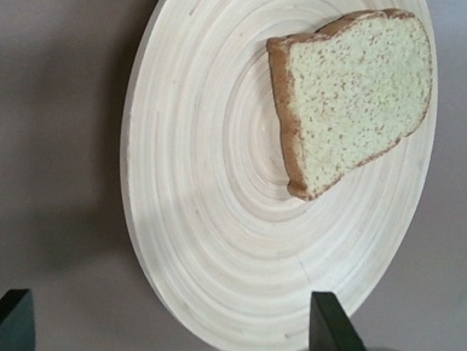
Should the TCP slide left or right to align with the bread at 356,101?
right
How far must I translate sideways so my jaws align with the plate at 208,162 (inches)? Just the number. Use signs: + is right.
+0.6
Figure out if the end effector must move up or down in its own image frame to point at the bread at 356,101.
up
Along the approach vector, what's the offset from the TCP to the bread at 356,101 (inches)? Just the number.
7.4
